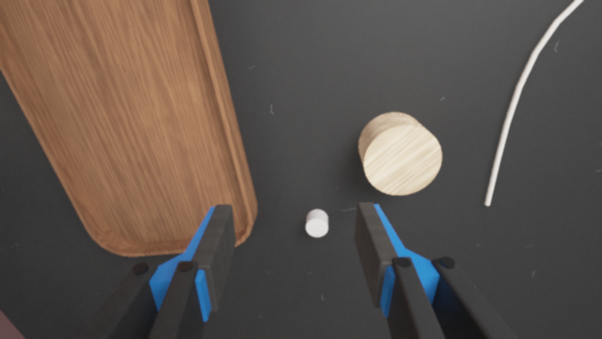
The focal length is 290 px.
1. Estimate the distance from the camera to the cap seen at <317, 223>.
approximately 21.1 cm
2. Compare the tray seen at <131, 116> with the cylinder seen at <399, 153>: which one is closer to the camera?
the cylinder
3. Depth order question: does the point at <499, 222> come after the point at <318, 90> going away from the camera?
yes
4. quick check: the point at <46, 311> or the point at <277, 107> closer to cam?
the point at <277, 107>
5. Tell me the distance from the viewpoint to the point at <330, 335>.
approximately 27.6 cm
